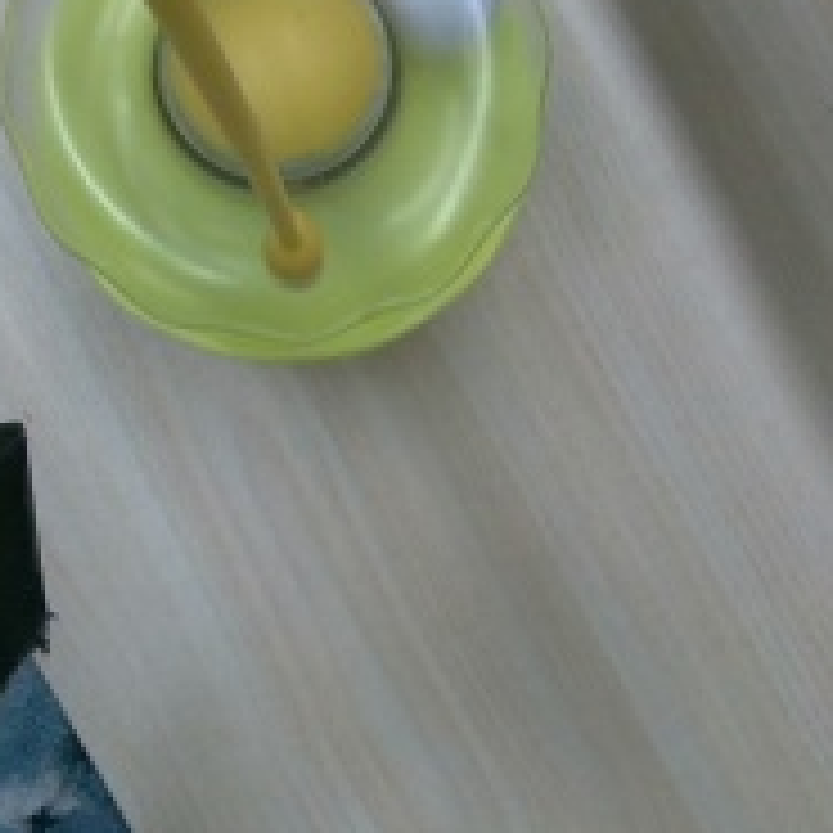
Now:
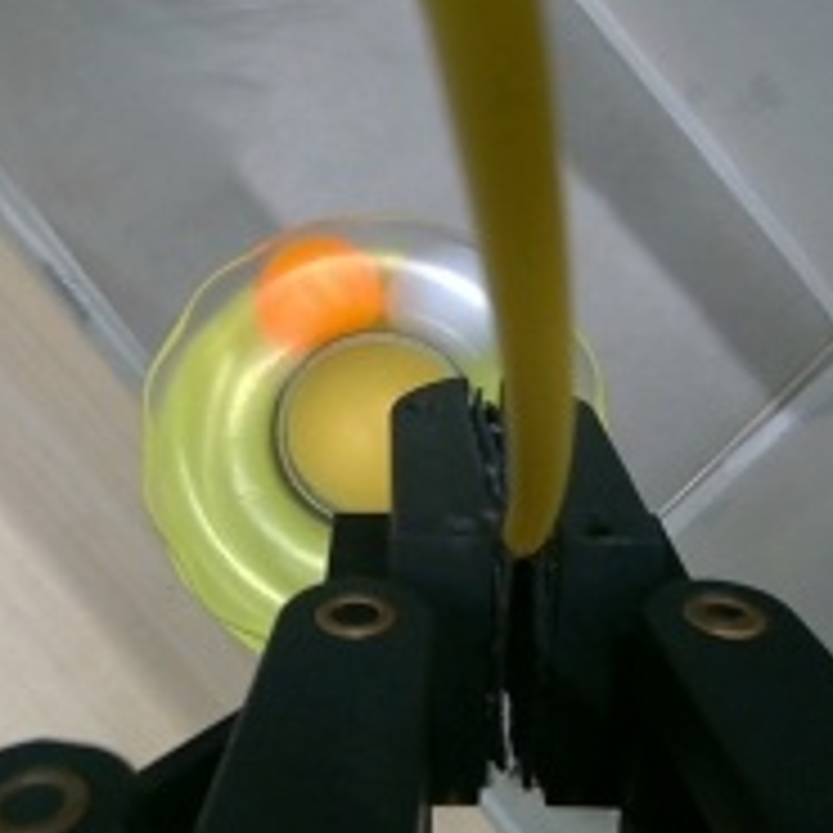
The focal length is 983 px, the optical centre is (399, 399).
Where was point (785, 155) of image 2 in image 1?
out of view
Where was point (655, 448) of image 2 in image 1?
out of view
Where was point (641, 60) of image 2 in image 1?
out of view
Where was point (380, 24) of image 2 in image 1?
out of view
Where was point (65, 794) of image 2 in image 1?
on the gripper
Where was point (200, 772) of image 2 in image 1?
on the gripper
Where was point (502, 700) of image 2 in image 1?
on the gripper
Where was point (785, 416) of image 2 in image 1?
out of view
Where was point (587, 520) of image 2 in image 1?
on the gripper
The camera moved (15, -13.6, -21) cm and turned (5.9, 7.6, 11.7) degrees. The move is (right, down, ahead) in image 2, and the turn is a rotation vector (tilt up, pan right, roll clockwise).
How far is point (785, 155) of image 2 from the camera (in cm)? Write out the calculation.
Same point in image 1: out of view, so can't triangulate
Depth ~ 43.4 cm
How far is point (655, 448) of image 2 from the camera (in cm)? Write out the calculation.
Same point in image 1: out of view, so can't triangulate
Depth ~ 45.6 cm
